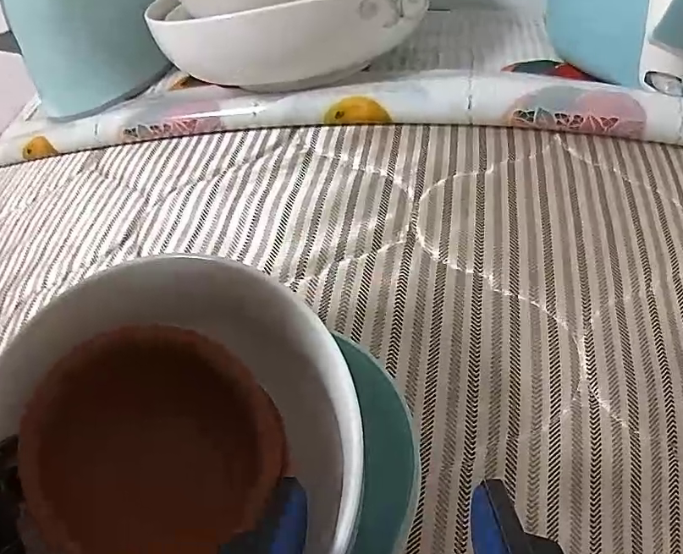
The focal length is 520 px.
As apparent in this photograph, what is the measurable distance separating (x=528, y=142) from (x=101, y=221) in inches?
9.83

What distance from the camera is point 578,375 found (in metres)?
0.184

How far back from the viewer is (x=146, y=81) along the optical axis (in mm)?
385

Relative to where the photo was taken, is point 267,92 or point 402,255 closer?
point 402,255

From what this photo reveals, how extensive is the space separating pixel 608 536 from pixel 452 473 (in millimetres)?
61

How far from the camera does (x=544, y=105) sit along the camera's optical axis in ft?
0.854

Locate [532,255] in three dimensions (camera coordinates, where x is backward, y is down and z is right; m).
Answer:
(-0.224, -0.012, 0.085)

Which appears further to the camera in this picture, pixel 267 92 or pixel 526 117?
pixel 267 92

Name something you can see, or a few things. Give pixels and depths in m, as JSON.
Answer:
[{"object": "teal plate", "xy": [382, 460], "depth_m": 0.138}, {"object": "striped quilted bed", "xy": [631, 333], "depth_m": 0.190}, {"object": "fruit-print mat", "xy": [378, 112], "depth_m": 0.284}, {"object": "white bowl", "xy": [321, 370], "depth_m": 0.124}, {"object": "brown bowl", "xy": [153, 447], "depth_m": 0.132}]

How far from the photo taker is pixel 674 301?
19.7cm

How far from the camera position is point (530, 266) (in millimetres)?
219

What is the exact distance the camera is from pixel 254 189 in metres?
0.278

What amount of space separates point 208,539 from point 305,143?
0.759ft

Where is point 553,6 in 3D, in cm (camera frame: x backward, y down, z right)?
(-30.6, -19.4, 13.9)

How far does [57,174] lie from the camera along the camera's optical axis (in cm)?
33.8

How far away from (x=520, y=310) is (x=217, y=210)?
164mm

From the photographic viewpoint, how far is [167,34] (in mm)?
277

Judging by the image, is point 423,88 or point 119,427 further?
point 423,88
